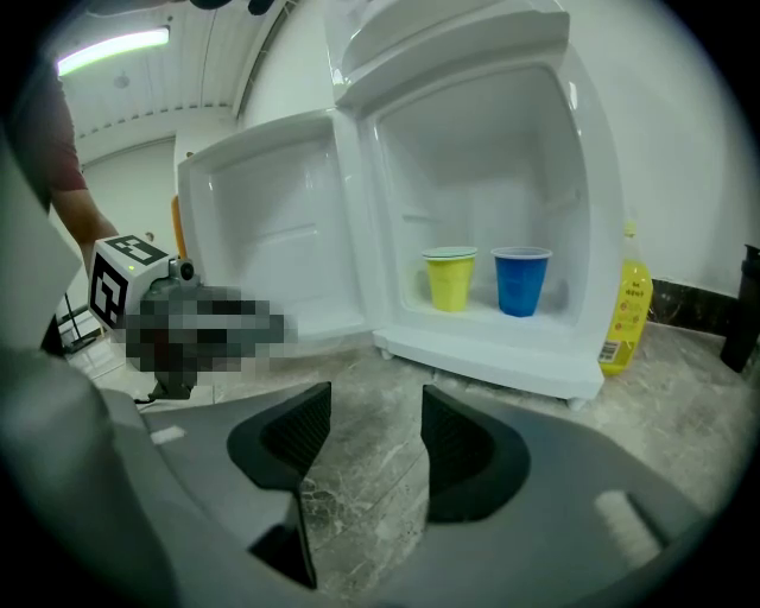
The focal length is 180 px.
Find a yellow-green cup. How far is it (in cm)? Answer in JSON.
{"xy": [450, 279], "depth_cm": 21.9}
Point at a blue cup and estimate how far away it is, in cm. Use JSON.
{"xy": [521, 282], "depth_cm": 16.9}
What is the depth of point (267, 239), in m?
0.254
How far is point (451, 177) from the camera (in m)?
0.297
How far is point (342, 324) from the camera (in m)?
0.287
